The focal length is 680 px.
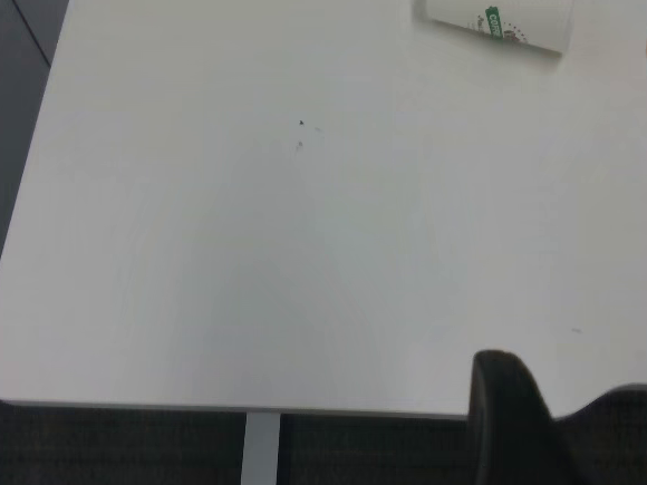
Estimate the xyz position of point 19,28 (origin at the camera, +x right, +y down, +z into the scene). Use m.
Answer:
(-0.450, -0.318, 1.029)

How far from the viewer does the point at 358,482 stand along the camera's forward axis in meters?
1.332

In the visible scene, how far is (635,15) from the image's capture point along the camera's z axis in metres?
0.627

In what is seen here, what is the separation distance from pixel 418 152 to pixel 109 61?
29.0 centimetres

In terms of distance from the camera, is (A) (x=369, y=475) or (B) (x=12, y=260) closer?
(B) (x=12, y=260)

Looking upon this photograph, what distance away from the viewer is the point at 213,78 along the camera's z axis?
0.611 m

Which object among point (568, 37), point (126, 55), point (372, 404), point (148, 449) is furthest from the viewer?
point (148, 449)

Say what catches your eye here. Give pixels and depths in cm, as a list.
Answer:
- cup (501, 7): 55.6 cm
- white leg (261, 459): 132.3 cm

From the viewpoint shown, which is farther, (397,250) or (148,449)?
(148,449)

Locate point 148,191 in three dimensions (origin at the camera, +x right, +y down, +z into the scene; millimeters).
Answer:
(-143, -42, 563)

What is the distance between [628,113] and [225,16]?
0.369 meters

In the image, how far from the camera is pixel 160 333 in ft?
1.670

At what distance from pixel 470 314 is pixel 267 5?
1.152ft

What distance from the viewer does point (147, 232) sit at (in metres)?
0.547

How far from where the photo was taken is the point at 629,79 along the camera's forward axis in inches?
23.47

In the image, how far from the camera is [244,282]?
52.5 centimetres

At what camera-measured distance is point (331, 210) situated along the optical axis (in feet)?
1.804

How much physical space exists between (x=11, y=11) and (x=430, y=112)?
717 mm
